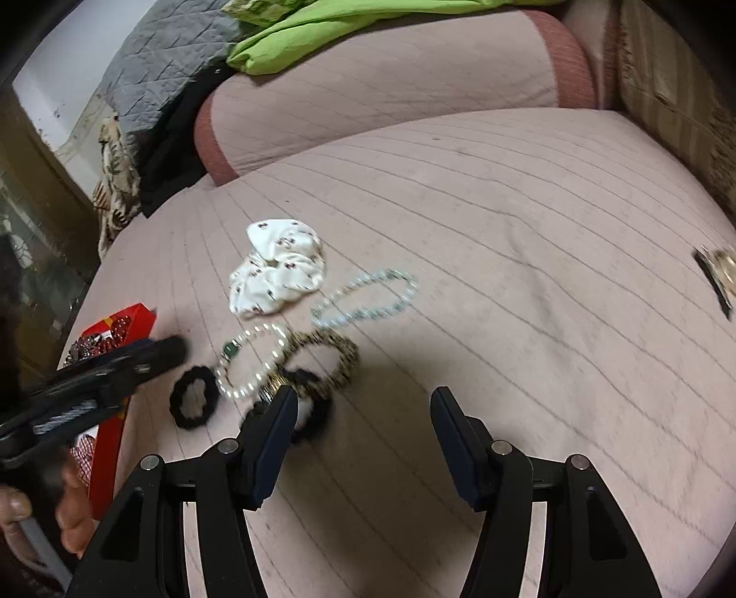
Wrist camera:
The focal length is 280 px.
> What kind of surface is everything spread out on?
A pale pink, striped fabric surface
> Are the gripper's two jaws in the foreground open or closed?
Open
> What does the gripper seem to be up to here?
It seems to be sorting or picking up small accessories.
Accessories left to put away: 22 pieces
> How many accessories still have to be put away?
22 pieces
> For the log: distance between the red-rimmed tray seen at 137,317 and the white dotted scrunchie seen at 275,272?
Looks like 215 millimeters.
